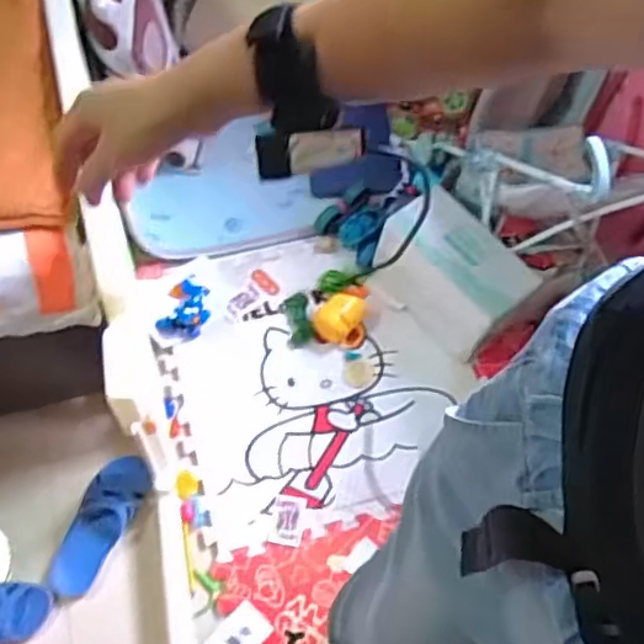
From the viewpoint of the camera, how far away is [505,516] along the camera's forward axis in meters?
0.40

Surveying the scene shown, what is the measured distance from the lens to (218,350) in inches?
56.77

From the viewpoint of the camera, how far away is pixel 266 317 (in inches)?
58.19

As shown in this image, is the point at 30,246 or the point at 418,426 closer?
the point at 30,246

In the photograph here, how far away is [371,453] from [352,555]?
0.639 feet

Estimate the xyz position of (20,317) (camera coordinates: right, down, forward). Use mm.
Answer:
(-426, -7, 978)

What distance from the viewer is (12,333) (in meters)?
0.99

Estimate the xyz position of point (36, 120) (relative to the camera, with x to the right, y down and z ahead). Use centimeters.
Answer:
(-40.4, -28.5, 98.9)

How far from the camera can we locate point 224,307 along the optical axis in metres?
1.49

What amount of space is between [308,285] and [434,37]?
1.14 meters

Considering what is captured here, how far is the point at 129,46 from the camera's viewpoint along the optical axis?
1245 millimetres

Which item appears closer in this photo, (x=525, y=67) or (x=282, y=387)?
(x=525, y=67)

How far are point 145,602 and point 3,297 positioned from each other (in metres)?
0.62

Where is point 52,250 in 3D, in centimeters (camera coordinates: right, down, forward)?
(-36.6, -9.7, 94.7)

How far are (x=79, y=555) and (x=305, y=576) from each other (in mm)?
412

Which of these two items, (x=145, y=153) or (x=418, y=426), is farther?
(x=418, y=426)

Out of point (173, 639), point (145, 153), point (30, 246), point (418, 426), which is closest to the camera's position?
point (145, 153)

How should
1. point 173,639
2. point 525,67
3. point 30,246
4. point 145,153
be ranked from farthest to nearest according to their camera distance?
point 173,639 > point 30,246 > point 145,153 > point 525,67

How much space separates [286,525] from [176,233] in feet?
2.22

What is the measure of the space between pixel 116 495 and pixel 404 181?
3.009 feet

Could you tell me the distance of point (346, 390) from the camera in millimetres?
1422

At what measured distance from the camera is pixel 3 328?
3.226ft

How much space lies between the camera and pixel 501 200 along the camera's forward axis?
4.361 feet
